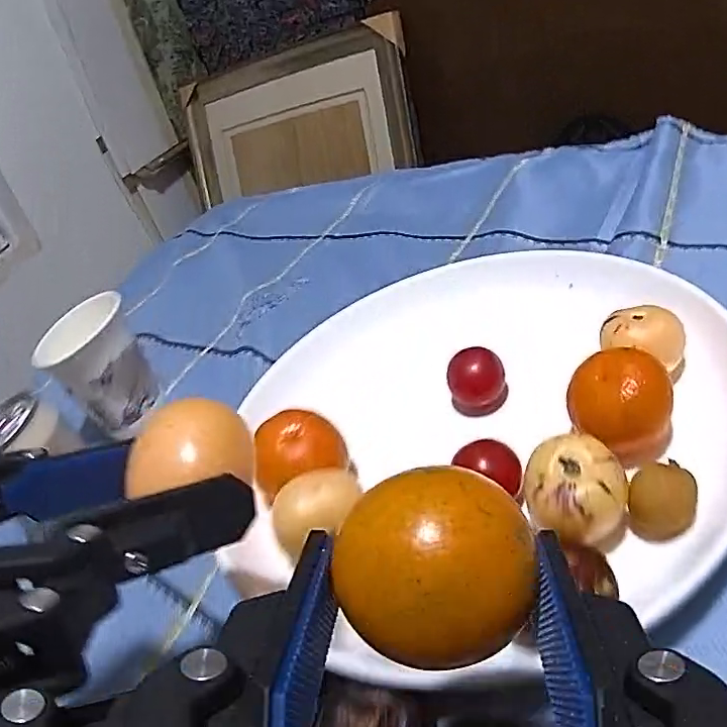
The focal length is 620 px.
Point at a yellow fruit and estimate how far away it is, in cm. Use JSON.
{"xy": [433, 566], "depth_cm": 9.7}
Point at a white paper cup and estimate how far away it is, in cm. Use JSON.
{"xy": [91, 352], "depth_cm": 35.0}
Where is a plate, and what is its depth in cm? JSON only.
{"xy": [372, 366], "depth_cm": 35.3}
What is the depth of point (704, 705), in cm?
6.4
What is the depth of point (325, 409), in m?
0.34
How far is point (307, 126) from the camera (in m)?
1.32
